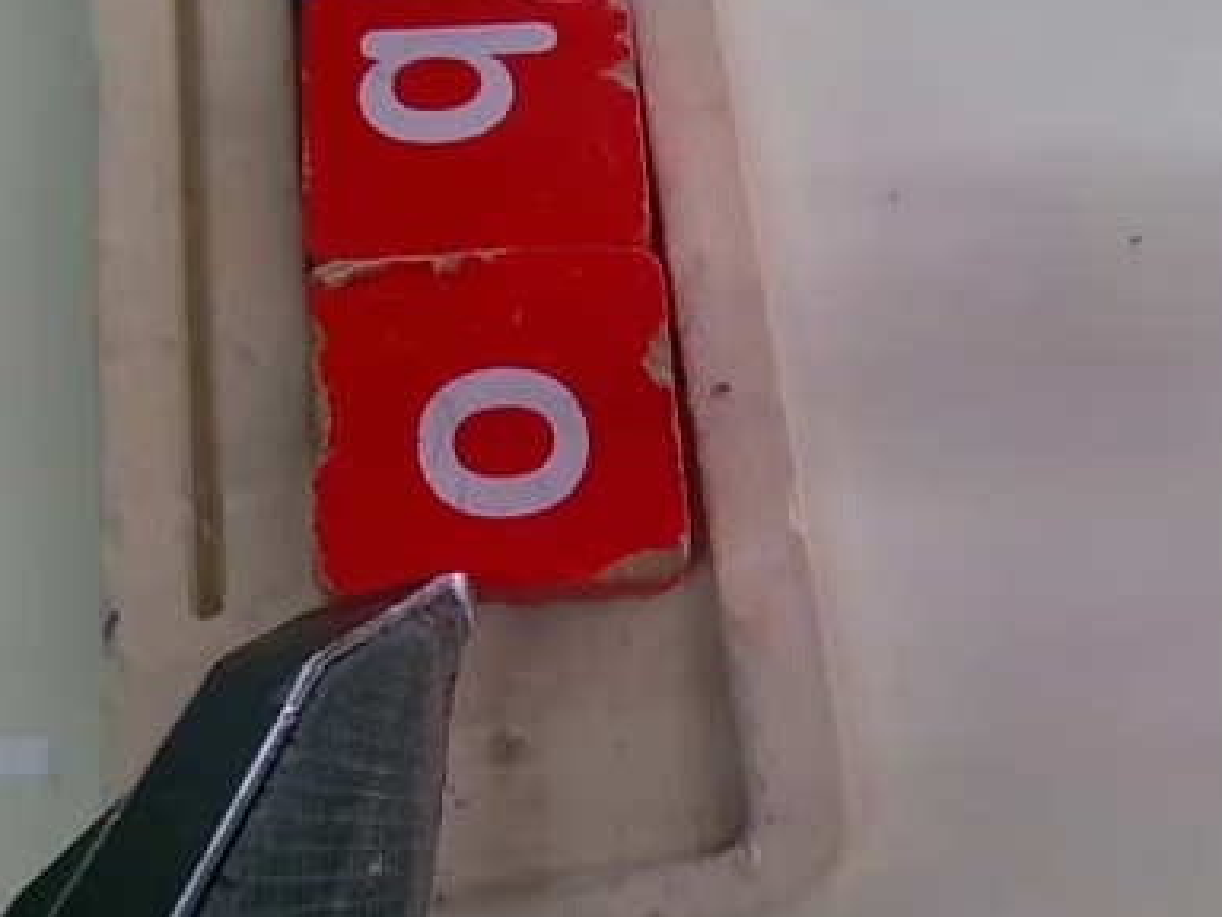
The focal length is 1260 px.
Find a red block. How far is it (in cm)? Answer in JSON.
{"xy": [469, 103], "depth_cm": 11.7}
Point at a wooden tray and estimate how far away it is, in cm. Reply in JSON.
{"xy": [644, 756], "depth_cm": 10.8}
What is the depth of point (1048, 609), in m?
0.120
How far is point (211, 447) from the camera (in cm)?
11.0
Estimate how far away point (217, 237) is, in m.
0.116
